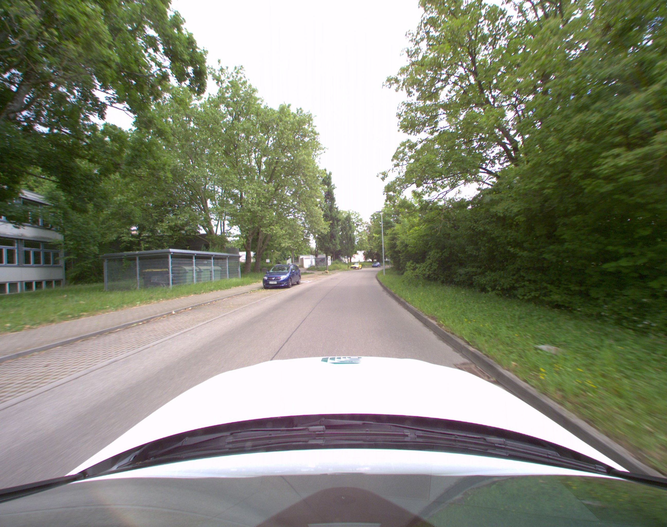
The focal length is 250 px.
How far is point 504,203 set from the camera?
7189 mm

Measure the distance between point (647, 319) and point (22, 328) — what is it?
1285cm

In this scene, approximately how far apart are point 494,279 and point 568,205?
170 inches

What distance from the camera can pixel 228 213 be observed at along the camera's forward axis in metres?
20.8

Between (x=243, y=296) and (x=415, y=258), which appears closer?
(x=243, y=296)

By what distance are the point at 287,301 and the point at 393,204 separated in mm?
7263

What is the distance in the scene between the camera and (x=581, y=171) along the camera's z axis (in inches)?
154

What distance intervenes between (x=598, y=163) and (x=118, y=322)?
10707 millimetres

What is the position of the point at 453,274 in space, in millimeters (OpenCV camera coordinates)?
(5785, 622, 12491)

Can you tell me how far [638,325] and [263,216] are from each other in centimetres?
2364

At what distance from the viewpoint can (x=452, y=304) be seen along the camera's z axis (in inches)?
277

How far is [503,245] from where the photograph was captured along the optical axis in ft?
24.7

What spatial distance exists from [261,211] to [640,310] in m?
25.8

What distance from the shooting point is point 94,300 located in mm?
10690

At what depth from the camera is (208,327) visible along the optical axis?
20.9ft

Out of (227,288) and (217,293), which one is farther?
(227,288)

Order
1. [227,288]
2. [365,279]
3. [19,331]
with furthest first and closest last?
[365,279]
[227,288]
[19,331]

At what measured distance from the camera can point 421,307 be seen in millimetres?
7203

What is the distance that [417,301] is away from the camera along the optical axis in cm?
812

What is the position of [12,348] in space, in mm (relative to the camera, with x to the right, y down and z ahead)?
(-6271, 1646, 4806)

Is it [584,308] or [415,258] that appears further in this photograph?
[415,258]

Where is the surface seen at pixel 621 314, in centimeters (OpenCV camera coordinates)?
(498, 91, 439)

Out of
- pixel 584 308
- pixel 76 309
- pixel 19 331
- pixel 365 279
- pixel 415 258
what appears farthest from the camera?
pixel 365 279
